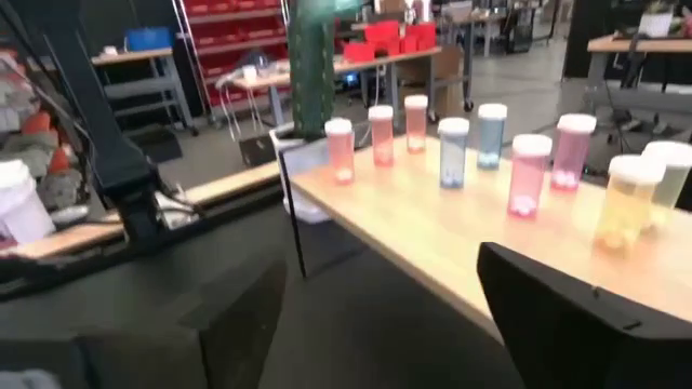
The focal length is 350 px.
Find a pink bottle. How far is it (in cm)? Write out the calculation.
Location: (532, 146)
Edge pixels: (527, 217), (533, 134)
Size in pixels = sqrt((533 - 527)**2 + (217 - 134)**2) = 83 px
Actual size ~ 6.7 cm
Depth = focal length * actual size / size in pixels = 350 * 6.7 / 83 = 28.3 cm
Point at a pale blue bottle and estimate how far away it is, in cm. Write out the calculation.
Location: (452, 129)
Edge pixels: (453, 118), (453, 188)
Size in pixels = 188 - 118 = 70 px
Actual size ~ 6.6 cm
Depth = focal length * actual size / size in pixels = 350 * 6.6 / 70 = 33.0 cm
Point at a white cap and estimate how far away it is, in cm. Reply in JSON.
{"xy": [633, 168], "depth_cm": 21.1}
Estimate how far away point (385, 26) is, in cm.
280.5
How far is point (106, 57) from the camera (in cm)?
331.5
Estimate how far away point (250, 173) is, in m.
0.78
